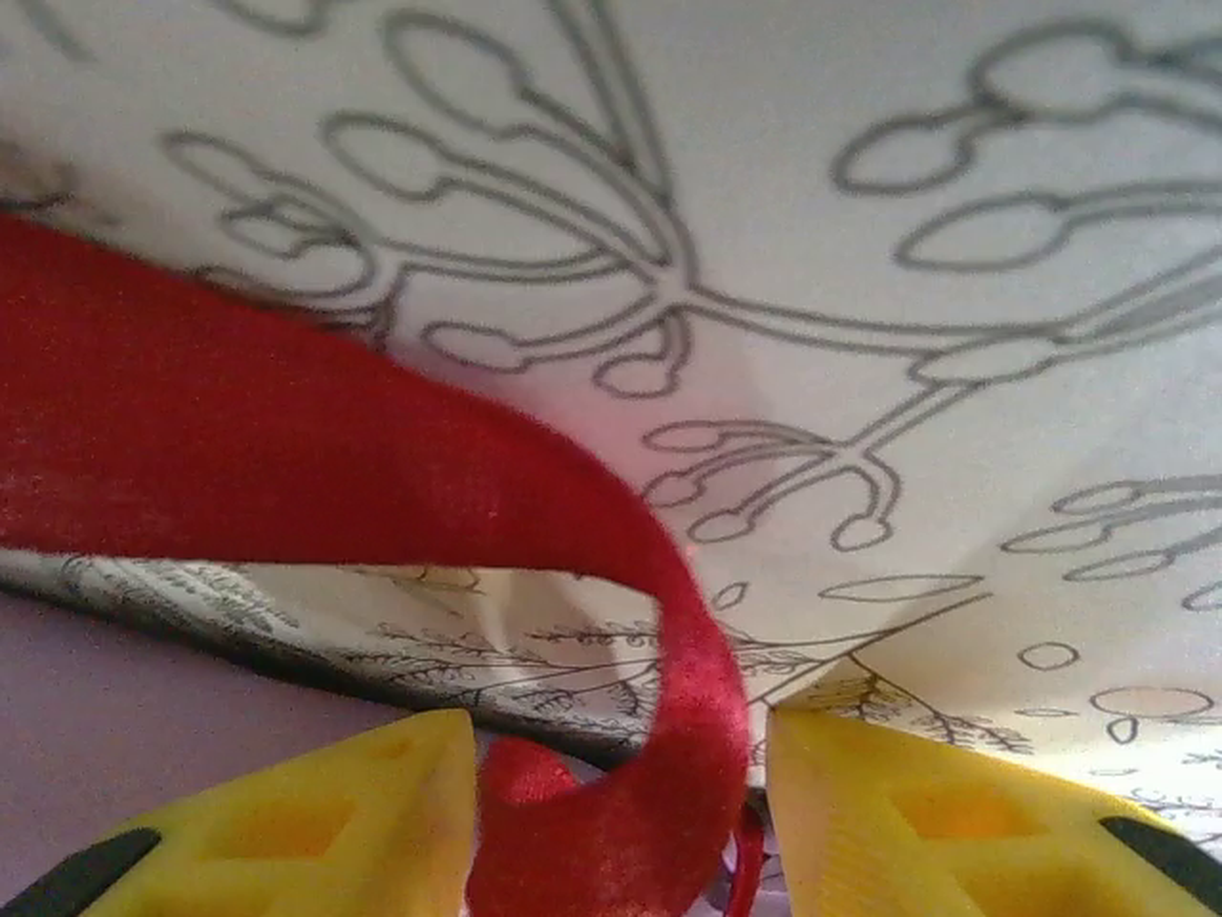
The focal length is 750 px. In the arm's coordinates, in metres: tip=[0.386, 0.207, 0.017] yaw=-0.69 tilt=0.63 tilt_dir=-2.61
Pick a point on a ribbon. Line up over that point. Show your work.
Ribbon: at (230, 440)
Spot straight below the gripper: (626, 742)
Offset right in the image ~ -0.024 m
Offset up in the image ~ 0.062 m
Image right, in the arm's axes = (cos(yaw), sin(yaw)) = (cos(-0.69), sin(-0.69)) = (0.771, -0.637)
Image up, in the arm's axes = (-sin(yaw), cos(yaw)) = (0.637, 0.771)
Move = offset right * image right + offset up * image up = -0.024 * (0.771, -0.637) + 0.062 * (0.637, 0.771) = (0.021, 0.063) m
Goal = tip + move = (0.386, 0.207) + (0.021, 0.063) = (0.407, 0.270) m
Distance to move = sqrt(0.021**2 + 0.063**2) = 0.066 m
Lined up to begin with (within 0.02 m)? 0.066 >= 0.02, so no
